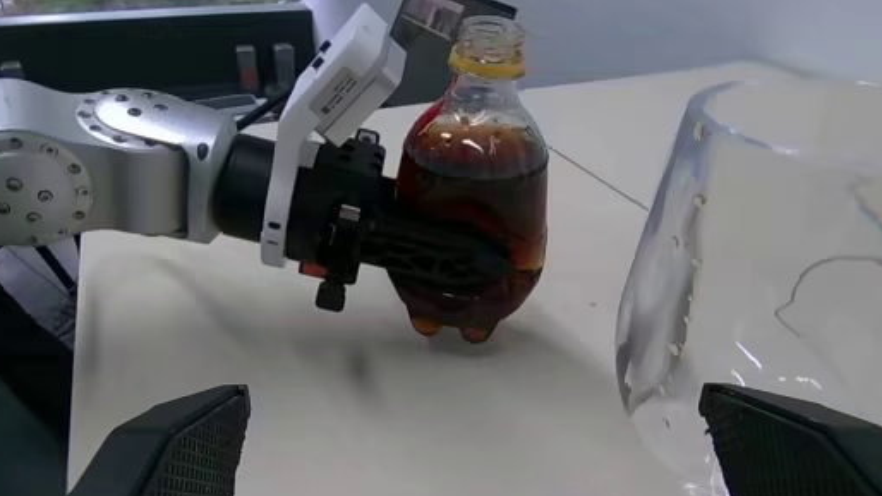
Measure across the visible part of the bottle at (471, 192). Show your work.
Real span ≈ 14.5 cm
Endpoints: (464, 336), (481, 18)
Span in pixels = √((481 - 464)² + (336 - 18)²) = 318 px
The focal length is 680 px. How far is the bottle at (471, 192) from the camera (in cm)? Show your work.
Distance = focal length × real span / span in pixels = 680 × 14.5 / 318 = 31.0 cm
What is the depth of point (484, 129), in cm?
28.4
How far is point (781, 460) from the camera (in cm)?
8.3
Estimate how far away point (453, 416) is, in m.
0.302
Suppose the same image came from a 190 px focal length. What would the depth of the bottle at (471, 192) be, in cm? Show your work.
Distance = focal length × real span / span in pixels = 190 × 14.5 / 318 = 8.7 cm
